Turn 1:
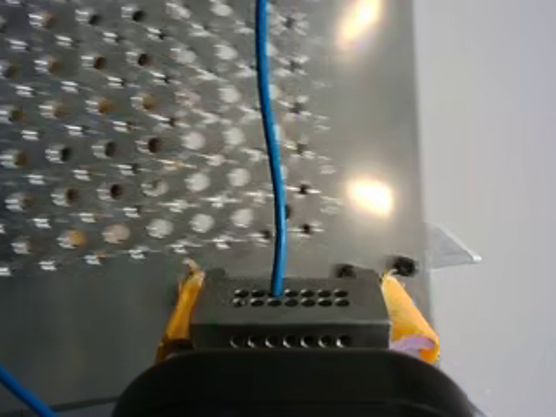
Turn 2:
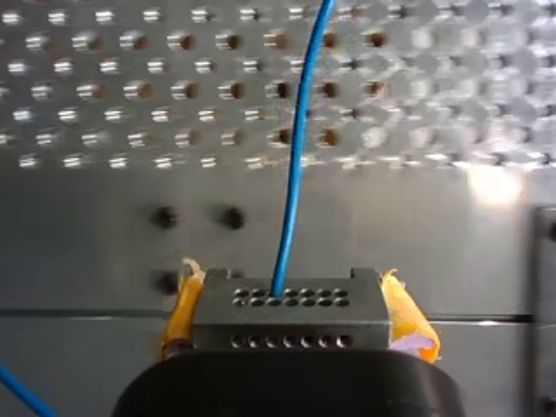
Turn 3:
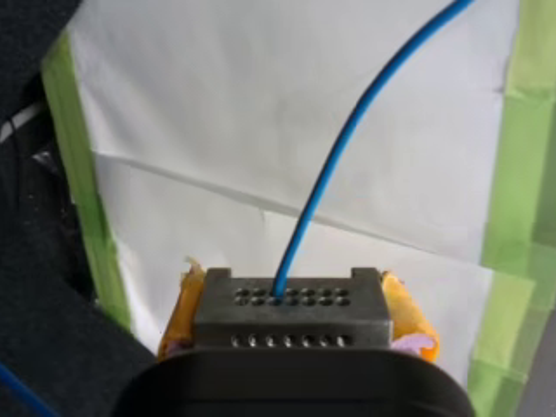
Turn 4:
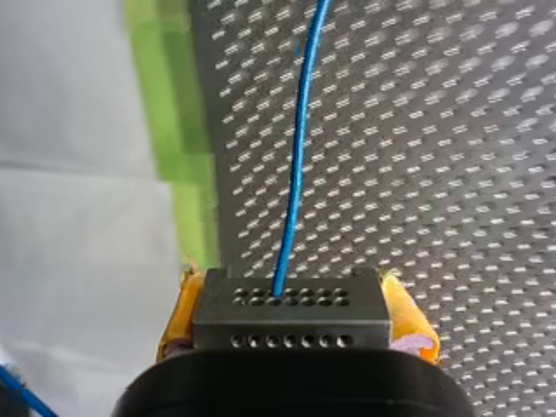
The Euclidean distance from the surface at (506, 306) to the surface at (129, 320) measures 36.2 centimeters.
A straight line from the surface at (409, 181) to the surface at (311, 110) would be 8.9 centimeters long.
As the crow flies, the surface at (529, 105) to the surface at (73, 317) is 48.9 centimeters.
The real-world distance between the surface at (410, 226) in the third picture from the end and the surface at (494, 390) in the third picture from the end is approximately 8.4 centimeters.
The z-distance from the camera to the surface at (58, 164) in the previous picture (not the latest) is 57.9 centimeters.
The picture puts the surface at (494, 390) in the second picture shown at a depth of 23.2 centimeters.
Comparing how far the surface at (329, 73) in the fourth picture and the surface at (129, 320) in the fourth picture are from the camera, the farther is the surface at (129, 320) in the fourth picture.
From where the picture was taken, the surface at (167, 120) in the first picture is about 24.7 centimeters away.
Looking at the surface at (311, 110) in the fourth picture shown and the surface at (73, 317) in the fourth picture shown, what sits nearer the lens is the surface at (311, 110) in the fourth picture shown.
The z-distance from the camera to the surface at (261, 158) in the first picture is 25.2 centimeters.
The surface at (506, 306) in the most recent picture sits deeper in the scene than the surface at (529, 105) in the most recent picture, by 6.9 centimeters.
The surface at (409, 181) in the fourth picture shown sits 38.7 centimeters from the camera.
